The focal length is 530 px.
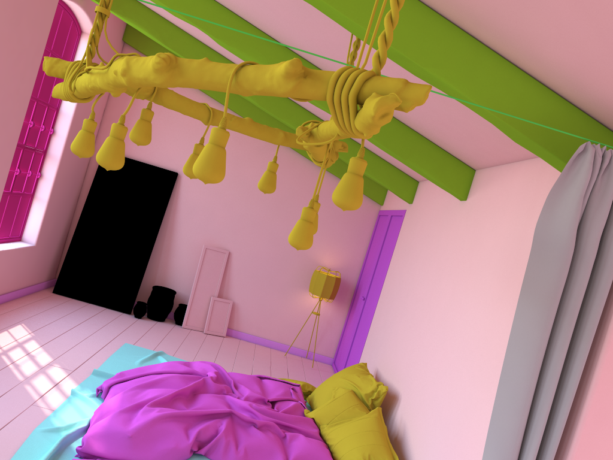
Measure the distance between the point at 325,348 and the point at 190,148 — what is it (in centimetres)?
377

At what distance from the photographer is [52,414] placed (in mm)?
4226

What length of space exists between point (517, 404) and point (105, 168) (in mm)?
2084

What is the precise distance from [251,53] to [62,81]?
3.62 metres

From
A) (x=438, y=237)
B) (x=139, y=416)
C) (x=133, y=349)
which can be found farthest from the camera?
(x=133, y=349)

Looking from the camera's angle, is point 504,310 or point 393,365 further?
point 393,365

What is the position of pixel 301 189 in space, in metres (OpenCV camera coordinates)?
(-0.08, -0.73, 8.30)

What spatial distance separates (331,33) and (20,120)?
12.6 ft

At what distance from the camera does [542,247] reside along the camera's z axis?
250cm

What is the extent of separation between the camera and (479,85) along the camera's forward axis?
264 cm

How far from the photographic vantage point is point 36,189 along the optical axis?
703 cm

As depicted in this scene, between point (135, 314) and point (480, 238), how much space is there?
5.34 m

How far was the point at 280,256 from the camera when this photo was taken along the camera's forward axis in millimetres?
8320

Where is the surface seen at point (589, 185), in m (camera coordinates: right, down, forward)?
(1.30, -0.23, 2.44)

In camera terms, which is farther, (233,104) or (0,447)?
(233,104)

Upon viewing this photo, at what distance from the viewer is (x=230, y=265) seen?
8.28 metres

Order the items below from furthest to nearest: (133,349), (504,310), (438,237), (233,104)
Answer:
(233,104) → (133,349) → (438,237) → (504,310)

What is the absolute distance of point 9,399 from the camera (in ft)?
14.0

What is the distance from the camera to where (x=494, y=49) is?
263cm

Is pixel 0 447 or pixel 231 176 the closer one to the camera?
pixel 0 447

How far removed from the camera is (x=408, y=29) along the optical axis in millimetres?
2604

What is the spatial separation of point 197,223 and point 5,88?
347cm

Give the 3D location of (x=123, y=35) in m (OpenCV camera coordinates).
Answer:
(-2.72, -2.99, 7.89)
